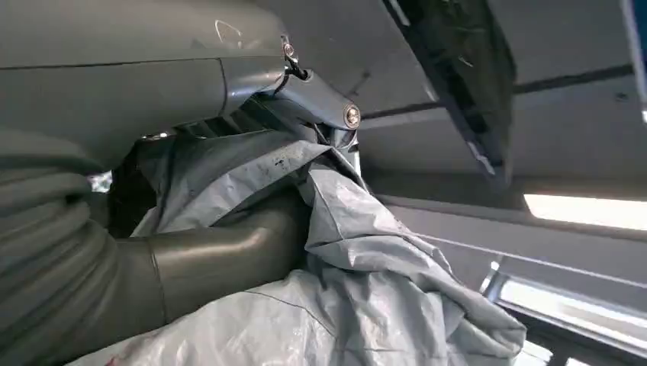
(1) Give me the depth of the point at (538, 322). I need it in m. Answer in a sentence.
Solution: The photo places the point at (538, 322) at a depth of 2.48 m.
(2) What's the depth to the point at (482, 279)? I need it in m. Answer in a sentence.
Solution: The camera is separated from the point at (482, 279) by 2.88 m.
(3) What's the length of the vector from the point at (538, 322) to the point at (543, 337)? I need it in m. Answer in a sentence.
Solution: The distance of the point at (538, 322) from the point at (543, 337) is about 0.11 m.
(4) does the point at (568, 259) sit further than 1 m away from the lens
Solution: yes
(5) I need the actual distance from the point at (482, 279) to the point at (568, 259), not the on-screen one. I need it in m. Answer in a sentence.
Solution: The Euclidean distance from the point at (482, 279) to the point at (568, 259) measures 0.78 m.
